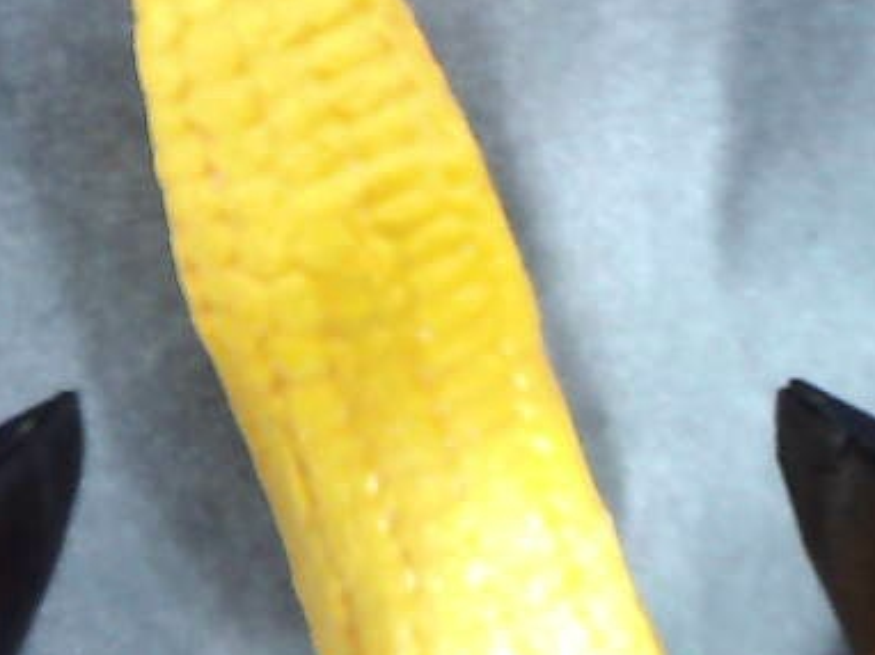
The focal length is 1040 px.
<question>How much must you move, and which ways, to put your fingers on the tapered cob seen at column 372, row 349?</question>
<answer>Left by 0.7 cm, up by 1.4 cm, back by 0.8 cm.</answer>
